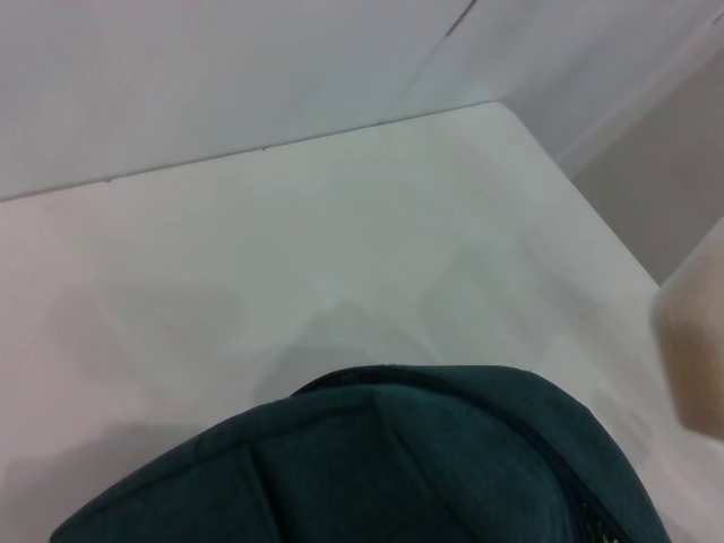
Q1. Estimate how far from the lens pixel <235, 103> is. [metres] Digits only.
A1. 0.453

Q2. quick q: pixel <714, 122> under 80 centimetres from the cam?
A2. no

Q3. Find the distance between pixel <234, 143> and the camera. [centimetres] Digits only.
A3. 49.9

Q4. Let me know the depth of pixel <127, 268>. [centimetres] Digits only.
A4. 41.3

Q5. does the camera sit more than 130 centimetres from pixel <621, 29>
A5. no

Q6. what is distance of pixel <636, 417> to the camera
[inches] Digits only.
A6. 23.8

